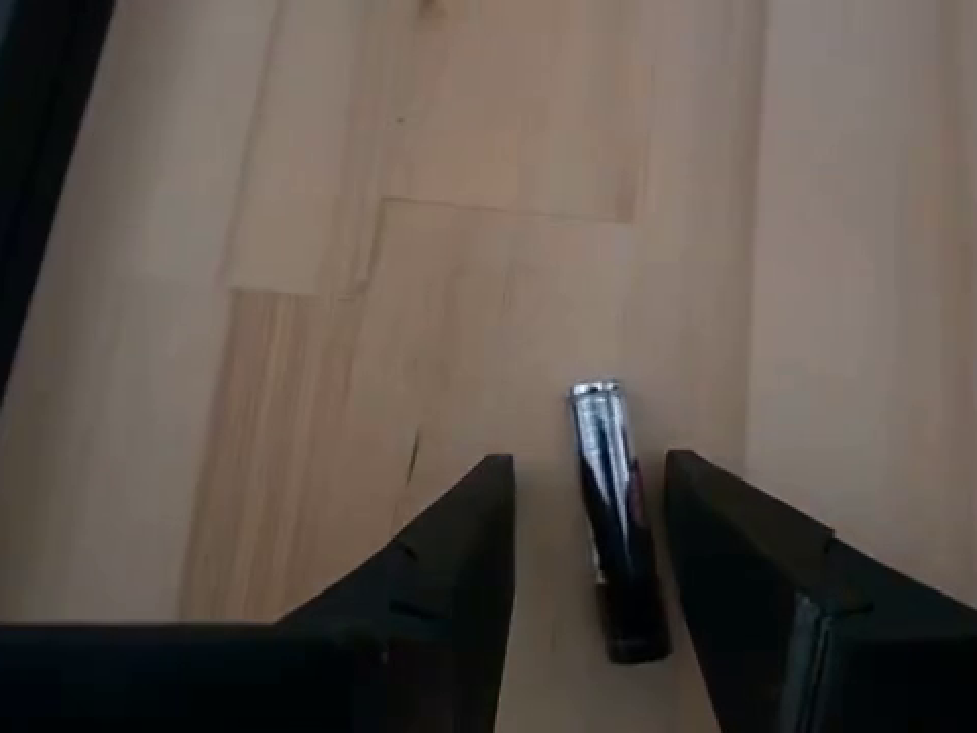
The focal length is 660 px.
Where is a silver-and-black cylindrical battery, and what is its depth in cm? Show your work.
Pixel: (631, 611)
Endpoints: (595, 382), (640, 659)
Apparent size = sqrt((640 - 595)^2 + (659 - 382)^2) = 281 px
Actual size ≈ 4.2 cm
Distance = focal length * actual size / apparent size = 660 * 4.2 / 281 = 9.9 cm
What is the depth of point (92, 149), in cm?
11.7
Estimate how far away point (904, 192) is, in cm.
10.9
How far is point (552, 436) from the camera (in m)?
0.105
